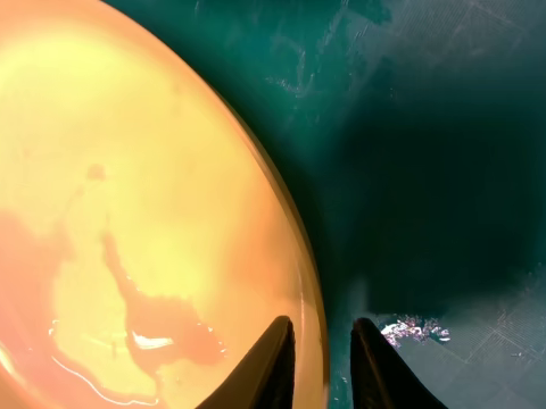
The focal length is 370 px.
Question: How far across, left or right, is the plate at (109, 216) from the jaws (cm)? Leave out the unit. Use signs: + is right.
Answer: -6.7

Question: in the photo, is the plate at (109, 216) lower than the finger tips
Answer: No.

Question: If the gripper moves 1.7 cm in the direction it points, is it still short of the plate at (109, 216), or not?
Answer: Yes.

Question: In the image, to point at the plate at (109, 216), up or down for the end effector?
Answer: up

